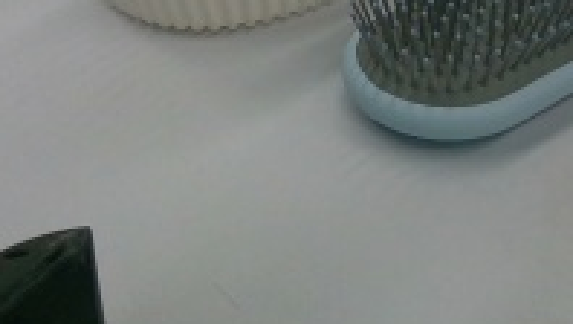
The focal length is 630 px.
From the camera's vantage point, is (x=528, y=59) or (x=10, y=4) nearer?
(x=528, y=59)

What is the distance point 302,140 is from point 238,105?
31mm

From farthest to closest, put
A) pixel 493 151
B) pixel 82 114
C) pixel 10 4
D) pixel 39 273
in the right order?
1. pixel 10 4
2. pixel 82 114
3. pixel 493 151
4. pixel 39 273

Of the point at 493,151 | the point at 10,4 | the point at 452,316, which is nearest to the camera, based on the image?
the point at 452,316

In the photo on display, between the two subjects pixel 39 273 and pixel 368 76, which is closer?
pixel 39 273

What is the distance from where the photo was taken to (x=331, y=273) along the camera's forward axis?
6.91 inches

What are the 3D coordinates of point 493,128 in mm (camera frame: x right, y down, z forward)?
(69, -11, 204)

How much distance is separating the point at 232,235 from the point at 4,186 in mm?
81

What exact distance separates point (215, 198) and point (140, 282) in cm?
3.6

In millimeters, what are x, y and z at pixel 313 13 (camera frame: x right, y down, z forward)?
(13, -64, 274)

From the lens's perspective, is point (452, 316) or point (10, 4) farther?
point (10, 4)

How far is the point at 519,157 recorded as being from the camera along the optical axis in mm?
201

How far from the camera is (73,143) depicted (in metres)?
0.227

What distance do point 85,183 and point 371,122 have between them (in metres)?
0.098

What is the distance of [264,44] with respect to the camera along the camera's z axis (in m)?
0.260

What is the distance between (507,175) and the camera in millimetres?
196

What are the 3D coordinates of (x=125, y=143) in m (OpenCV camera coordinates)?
(-0.055, -0.006, 0.225)

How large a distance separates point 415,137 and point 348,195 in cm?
3.5

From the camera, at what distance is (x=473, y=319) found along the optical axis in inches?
6.28

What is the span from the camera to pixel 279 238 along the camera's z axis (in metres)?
0.187

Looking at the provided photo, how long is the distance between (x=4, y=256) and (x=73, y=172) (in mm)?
136

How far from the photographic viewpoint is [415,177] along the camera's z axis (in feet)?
0.654

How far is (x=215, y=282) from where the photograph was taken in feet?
0.583
